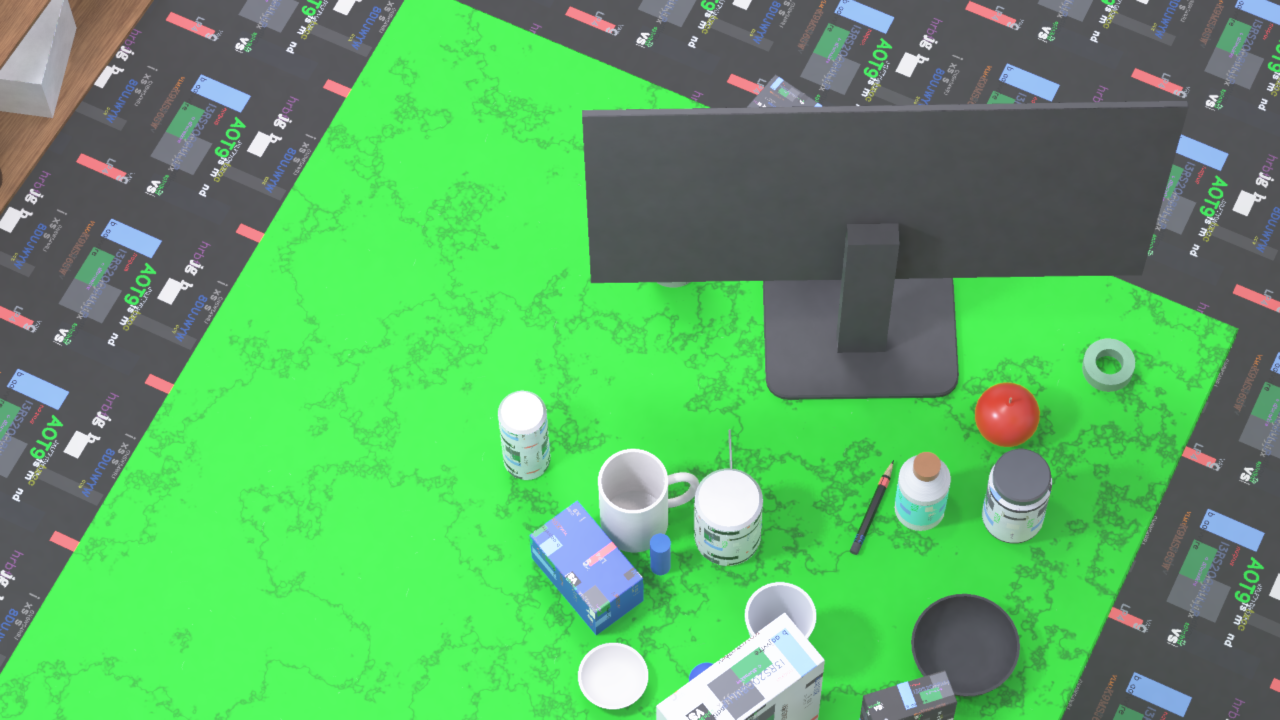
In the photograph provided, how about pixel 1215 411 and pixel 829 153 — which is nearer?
pixel 829 153

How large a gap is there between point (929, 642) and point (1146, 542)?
0.98 m

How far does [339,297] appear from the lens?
3897 mm

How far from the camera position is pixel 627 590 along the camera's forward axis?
3.67m

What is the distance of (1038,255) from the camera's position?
3692 millimetres

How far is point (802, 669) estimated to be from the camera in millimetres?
3452

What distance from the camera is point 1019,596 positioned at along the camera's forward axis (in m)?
3.73

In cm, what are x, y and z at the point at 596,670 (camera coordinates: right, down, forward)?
(-4.8, 34.0, 369.5)

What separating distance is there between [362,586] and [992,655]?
2.297 feet

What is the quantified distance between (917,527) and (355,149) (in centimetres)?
80.9

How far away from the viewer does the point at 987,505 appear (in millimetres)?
3717

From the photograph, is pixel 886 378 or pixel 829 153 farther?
pixel 886 378

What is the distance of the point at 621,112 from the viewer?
3.40 meters

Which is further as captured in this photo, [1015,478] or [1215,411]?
[1215,411]

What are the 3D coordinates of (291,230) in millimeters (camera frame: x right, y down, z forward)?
(-407, -151, 3935)

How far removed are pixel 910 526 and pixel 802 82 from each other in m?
1.30

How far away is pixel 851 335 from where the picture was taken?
3809mm

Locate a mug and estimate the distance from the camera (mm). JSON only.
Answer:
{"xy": [637, 498], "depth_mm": 3782}
